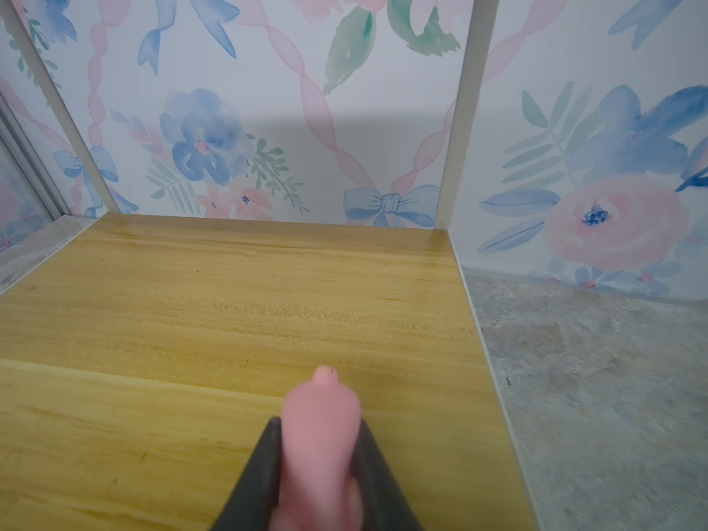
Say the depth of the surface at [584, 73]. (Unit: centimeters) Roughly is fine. About 34 cm.
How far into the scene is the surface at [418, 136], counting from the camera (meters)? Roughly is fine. 0.39 m or so.
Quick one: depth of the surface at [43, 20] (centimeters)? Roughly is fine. The camera is 37 cm from the surface at [43, 20].
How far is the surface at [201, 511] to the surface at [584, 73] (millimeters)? Around 457 mm.
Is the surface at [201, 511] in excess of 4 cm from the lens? yes
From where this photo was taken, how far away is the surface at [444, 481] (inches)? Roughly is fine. 4 in, roughly.
